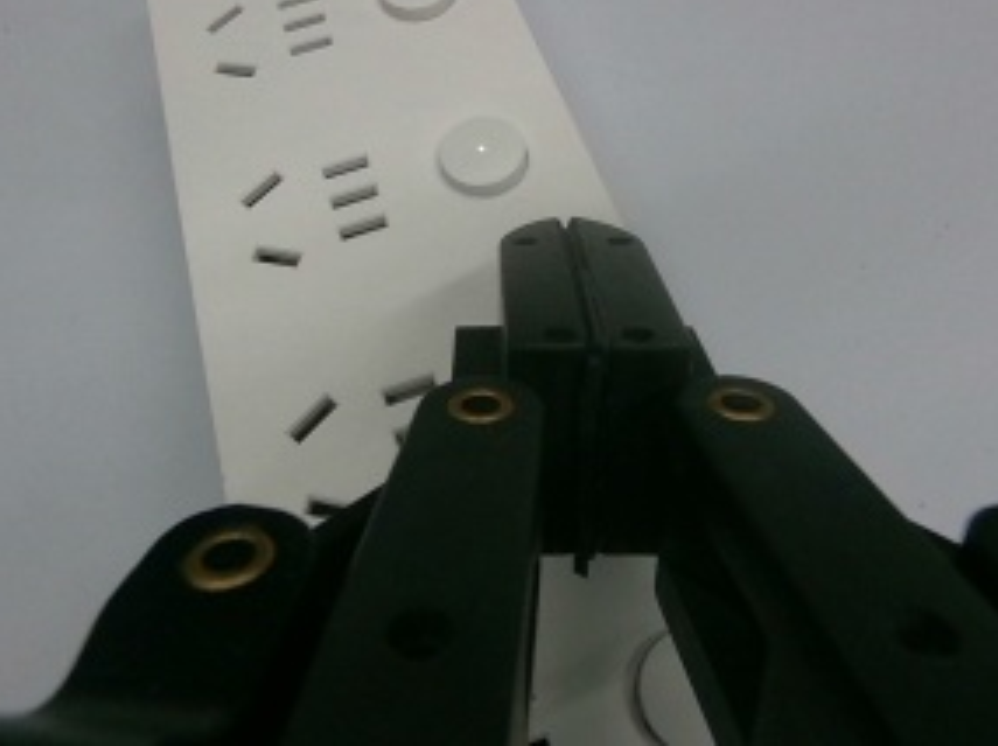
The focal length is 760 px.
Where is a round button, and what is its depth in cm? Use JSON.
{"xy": [481, 155], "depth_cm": 12.4}
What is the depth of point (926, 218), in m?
0.153
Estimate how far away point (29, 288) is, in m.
0.160
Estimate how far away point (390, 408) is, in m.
0.108
